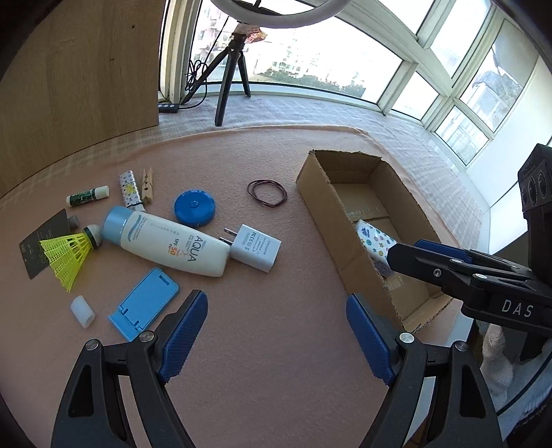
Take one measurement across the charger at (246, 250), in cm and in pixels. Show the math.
Actual size: about 3.7 cm
Endpoints: (241, 262), (256, 229)
Size in the image = sqrt((256 - 241)^2 + (262 - 229)^2) = 36 px
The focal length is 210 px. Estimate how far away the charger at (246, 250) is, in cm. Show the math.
Depth = focal length * actual size / size in the image = 210 * 3.7 / 36 = 21.6 cm
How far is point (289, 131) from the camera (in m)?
0.403
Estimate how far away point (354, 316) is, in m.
0.098
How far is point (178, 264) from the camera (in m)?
0.190
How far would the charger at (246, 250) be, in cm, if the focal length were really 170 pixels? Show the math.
Depth = focal length * actual size / size in the image = 170 * 3.7 / 36 = 17.5 cm
